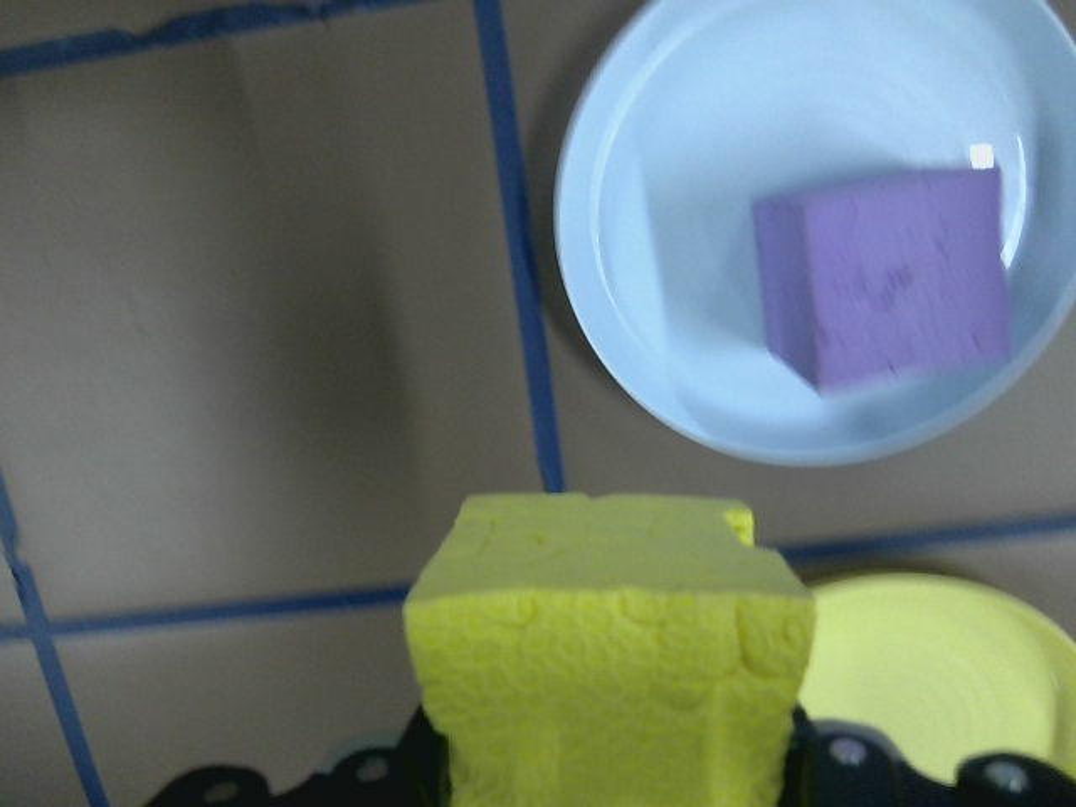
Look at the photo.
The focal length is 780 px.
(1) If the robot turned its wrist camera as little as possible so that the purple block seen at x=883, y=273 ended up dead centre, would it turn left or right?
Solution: right
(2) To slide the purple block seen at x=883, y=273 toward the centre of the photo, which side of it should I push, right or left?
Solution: right
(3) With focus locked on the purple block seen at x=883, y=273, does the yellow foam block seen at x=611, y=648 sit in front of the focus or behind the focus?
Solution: in front of the focus
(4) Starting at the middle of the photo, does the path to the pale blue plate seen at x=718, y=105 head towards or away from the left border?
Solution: away from
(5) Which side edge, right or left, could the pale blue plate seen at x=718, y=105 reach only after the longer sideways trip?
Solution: left
